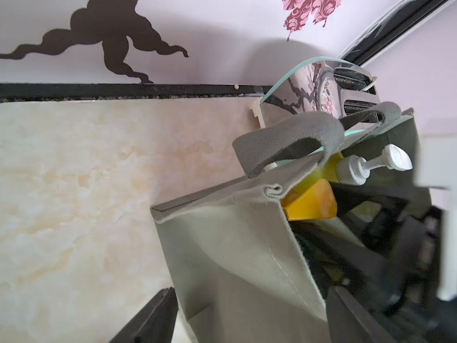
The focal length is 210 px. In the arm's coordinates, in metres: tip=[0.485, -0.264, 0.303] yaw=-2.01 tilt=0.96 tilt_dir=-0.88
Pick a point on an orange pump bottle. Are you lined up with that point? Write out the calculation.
Orange pump bottle: pixel (308, 203)
Going straight down, the gripper lands at: (153, 277)
Gap right in the image: about 0.073 m
Gap up in the image: about 0.060 m
Image right, in the arm's axes = (cos(yaw), sin(yaw)) = (cos(-2.01), sin(-2.01)) = (-0.425, -0.905)
Image up, in the arm's axes = (-sin(yaw), cos(yaw)) = (0.905, -0.425)
Move = gap right * image right + gap up * image up = 0.073 * (-0.425, -0.905) + 0.060 * (0.905, -0.425) = (0.023, -0.092) m
Target = tip + move = (0.485, -0.264) + (0.023, -0.092) = (0.508, -0.356) m
Length of the move = sqrt(0.023^2 + (-0.092)^2) = 0.095 m
Lined up (within 0.02 m)? 0.095 >= 0.02, so no
